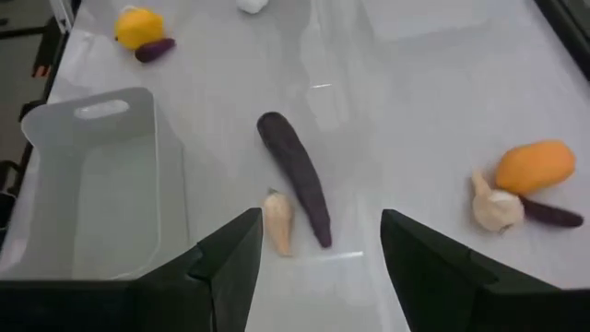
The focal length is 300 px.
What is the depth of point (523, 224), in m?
0.31
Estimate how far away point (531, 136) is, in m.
0.35
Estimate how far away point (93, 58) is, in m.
0.46
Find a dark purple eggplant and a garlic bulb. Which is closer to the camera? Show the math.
Dark purple eggplant: at (281, 141), depth ≈ 33.0 cm
Garlic bulb: at (499, 210), depth ≈ 28.2 cm
Comparison: 28.2 < 33.0
Closer to the camera: garlic bulb
